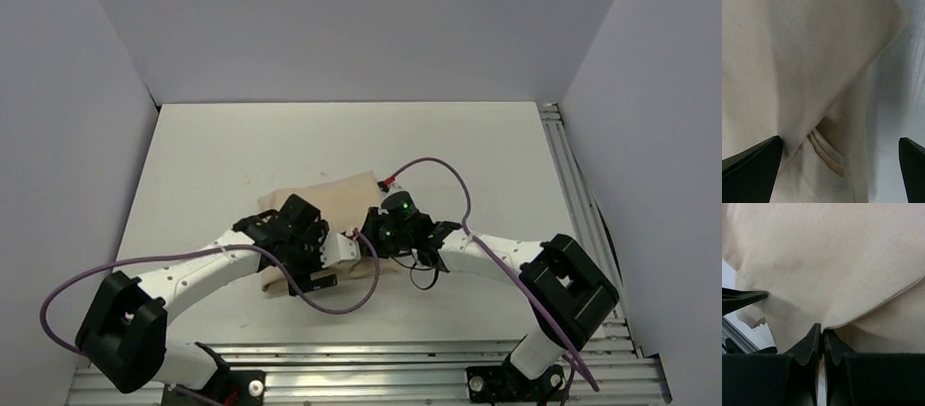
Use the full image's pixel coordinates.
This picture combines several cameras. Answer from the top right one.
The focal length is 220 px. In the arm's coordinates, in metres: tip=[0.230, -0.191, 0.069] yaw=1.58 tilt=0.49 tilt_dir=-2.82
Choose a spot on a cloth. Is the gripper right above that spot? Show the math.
Cloth: at (782, 63)
Going straight down, the gripper lands at: (841, 140)
Offset right in the image ≈ -0.038 m
Offset up in the image ≈ 0.050 m
Image right, in the arm's axes = (cos(yaw), sin(yaw)) = (cos(1.58), sin(1.58)) = (-0.009, 1.000)
Image up, in the arm's axes = (-sin(yaw), cos(yaw)) = (-1.000, -0.009)
Move = offset right × image right + offset up × image up = -0.038 × (-0.009, 1.000) + 0.050 × (-1.000, -0.009) = (-0.050, -0.038) m
Goal = tip + move = (0.230, -0.191) + (-0.050, -0.038) = (0.180, -0.229) m
Distance to move = √((-0.050)² + (-0.038)²) = 0.063 m
Lined up (within 0.02 m)? 0.063 ≥ 0.02, so no
